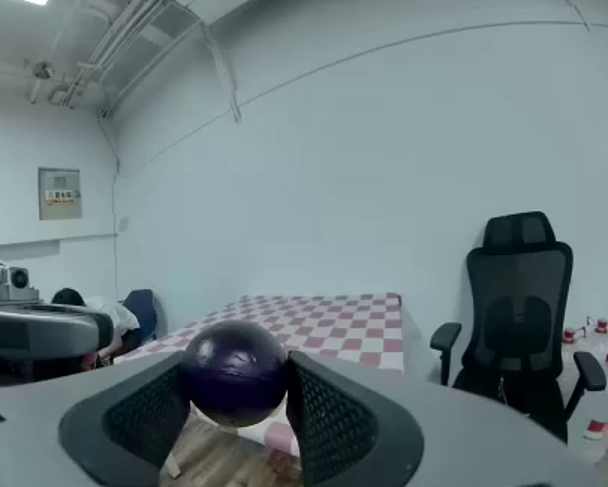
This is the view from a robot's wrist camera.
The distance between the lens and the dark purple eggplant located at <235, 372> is 0.08 m.
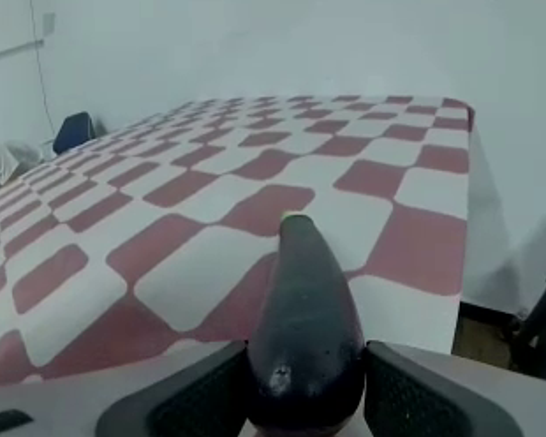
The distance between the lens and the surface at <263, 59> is 0.76 m.
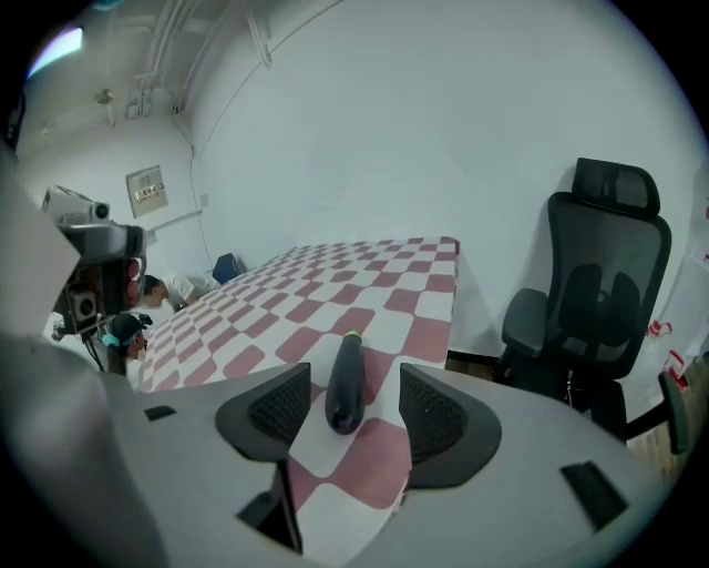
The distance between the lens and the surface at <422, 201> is 0.63 m.
